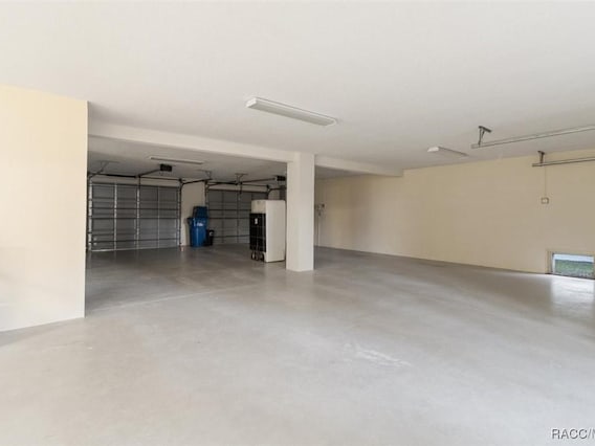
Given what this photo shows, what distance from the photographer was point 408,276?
625 cm

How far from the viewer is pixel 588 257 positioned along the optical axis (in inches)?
245

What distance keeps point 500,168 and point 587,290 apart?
3.15 m

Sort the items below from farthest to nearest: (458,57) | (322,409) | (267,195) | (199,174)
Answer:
(267,195), (199,174), (458,57), (322,409)

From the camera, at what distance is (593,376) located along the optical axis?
2424 mm

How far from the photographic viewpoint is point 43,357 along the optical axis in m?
2.57

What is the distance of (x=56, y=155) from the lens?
338cm

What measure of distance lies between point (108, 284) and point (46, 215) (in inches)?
90.0

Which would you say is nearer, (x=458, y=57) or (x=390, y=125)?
(x=458, y=57)

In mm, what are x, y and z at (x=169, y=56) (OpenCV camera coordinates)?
(-1027, -1337, 2501)

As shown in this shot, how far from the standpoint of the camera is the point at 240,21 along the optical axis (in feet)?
6.69

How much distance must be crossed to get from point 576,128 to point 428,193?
14.1 ft

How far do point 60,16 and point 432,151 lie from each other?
19.4 ft

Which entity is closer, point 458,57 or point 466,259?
point 458,57

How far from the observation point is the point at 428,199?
8.73m

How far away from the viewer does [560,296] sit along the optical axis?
4805 mm

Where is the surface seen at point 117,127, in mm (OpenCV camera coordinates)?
(-2566, -1371, 4457)

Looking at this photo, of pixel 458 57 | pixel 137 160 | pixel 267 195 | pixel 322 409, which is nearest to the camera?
pixel 322 409

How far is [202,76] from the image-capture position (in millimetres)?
2898

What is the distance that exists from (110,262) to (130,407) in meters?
6.78

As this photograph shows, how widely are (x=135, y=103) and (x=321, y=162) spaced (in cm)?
424

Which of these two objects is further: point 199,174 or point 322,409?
point 199,174

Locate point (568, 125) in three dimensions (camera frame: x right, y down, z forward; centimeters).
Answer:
(380, -138, 447)
